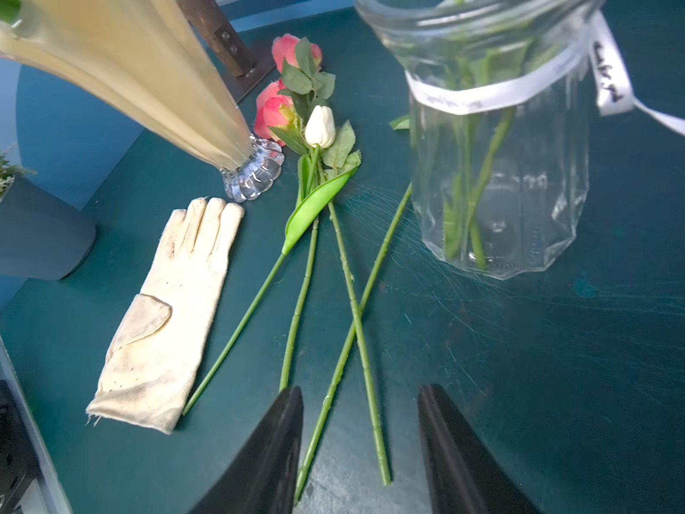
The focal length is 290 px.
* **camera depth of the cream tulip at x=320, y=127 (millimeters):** 323
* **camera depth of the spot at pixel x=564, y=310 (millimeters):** 190
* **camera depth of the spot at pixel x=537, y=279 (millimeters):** 205
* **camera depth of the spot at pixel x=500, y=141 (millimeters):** 123
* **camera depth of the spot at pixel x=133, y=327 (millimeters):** 346
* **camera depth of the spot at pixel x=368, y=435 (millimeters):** 211
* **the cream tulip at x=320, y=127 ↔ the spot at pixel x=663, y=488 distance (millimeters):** 359
